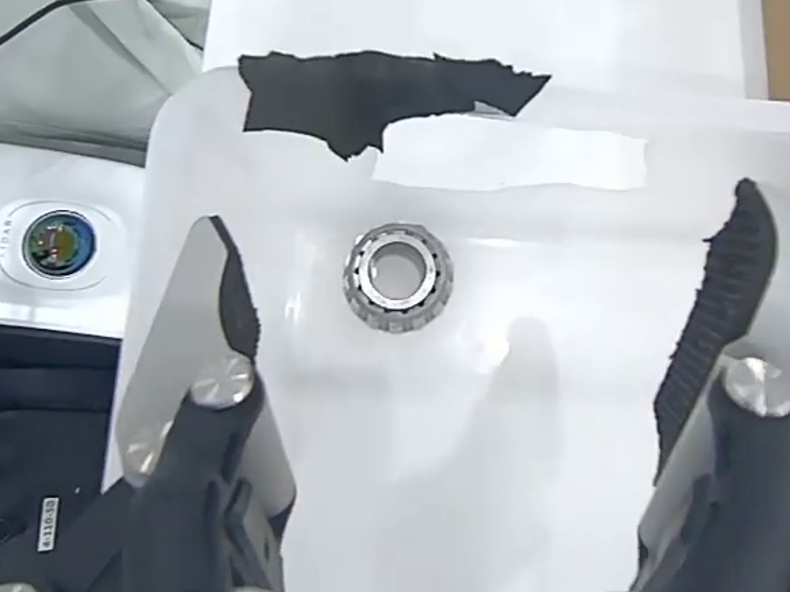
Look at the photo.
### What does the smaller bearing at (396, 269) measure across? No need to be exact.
About 4 centimeters

